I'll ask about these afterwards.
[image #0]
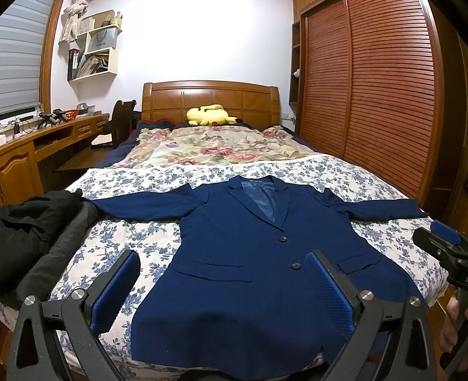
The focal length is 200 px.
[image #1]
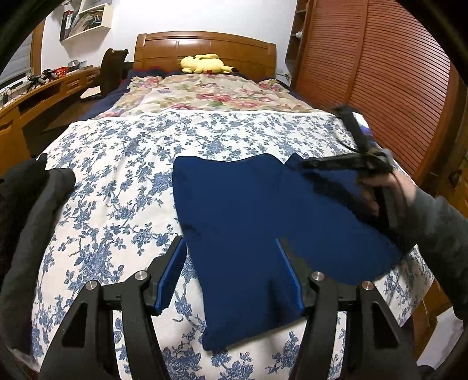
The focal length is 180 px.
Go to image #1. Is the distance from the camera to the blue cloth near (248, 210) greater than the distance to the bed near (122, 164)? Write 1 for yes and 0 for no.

0

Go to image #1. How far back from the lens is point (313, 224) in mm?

248 mm.

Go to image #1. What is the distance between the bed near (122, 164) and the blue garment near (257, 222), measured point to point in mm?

303 mm.

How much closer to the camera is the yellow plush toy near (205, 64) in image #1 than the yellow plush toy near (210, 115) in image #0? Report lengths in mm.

495 mm.

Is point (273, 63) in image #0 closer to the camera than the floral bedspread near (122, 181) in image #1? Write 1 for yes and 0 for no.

0

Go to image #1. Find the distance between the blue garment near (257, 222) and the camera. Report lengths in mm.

243 mm.

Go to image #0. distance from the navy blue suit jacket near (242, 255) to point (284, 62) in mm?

2197 mm.

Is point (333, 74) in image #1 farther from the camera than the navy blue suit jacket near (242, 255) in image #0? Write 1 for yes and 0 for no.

1

